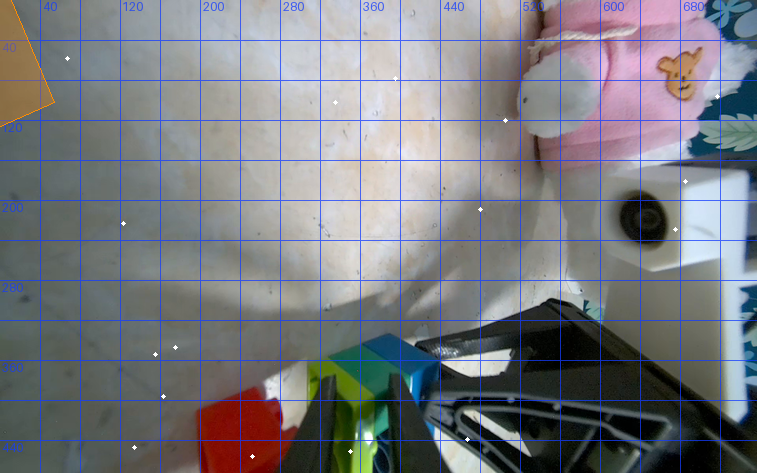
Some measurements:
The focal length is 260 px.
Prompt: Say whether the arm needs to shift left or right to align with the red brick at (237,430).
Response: Hmm, left.

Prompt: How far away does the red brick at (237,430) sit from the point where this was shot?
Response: The red brick at (237,430) sits about 0.079m away.

